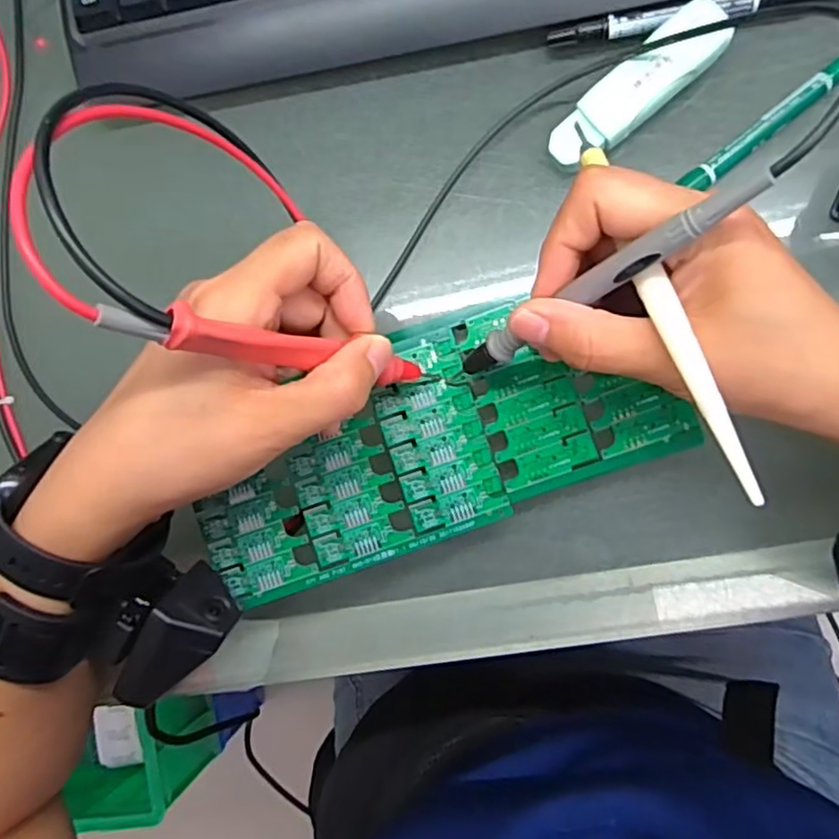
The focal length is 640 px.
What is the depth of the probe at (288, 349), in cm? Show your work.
Opposite edges: (96, 314), (438, 375)
Real size: about 12.4 cm
Apparent size = sqrt((438 - 96)^2 + (375 - 314)^2) = 347 px
Depth = focal length * real size / apparent size = 640 * 12.4 / 347 = 22.9 cm
